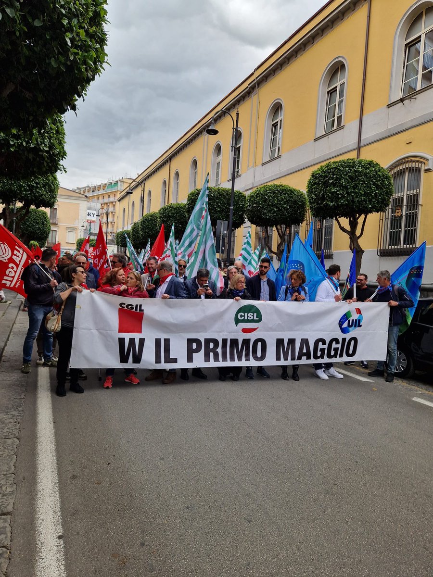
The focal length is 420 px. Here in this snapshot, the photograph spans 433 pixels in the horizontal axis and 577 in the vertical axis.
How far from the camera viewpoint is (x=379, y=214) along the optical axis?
1332 cm

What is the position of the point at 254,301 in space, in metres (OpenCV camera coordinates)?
(0.59, 0.21, 6.55)

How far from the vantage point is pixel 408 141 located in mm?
12516

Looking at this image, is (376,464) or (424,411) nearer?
(376,464)

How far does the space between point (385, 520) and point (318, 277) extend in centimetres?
518

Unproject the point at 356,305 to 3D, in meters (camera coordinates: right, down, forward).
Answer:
(2.39, 0.29, 7.08)

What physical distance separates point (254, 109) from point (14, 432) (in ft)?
73.2

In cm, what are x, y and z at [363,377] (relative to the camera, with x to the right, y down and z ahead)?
(253, 154, 716)

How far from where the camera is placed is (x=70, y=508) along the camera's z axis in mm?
2898

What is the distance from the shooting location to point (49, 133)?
29.6 feet

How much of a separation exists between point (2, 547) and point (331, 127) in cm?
1751

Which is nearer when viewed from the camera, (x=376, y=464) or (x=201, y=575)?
(x=201, y=575)

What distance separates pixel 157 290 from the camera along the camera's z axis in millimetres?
6980

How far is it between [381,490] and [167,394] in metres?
3.08

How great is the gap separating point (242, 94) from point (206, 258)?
19.6m

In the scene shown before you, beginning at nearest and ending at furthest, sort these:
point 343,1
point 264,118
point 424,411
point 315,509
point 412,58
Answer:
1. point 315,509
2. point 424,411
3. point 412,58
4. point 343,1
5. point 264,118

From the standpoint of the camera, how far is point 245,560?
2.42 meters

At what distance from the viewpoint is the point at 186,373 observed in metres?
6.61

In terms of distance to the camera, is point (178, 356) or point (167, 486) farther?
point (178, 356)

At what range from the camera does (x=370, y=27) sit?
14516 mm

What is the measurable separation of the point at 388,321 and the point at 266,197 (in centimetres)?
885

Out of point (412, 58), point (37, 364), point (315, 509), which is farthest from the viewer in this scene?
point (412, 58)

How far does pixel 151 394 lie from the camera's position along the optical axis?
563 centimetres
